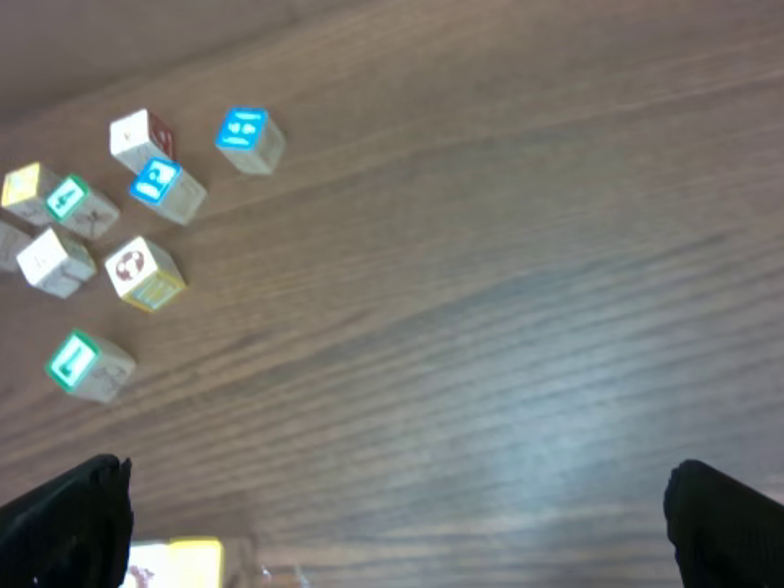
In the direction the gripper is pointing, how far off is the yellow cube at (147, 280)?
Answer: about 22.4 centimeters
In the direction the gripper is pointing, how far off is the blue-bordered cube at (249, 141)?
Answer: about 27.6 centimeters
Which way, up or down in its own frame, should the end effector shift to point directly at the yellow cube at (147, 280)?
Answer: down
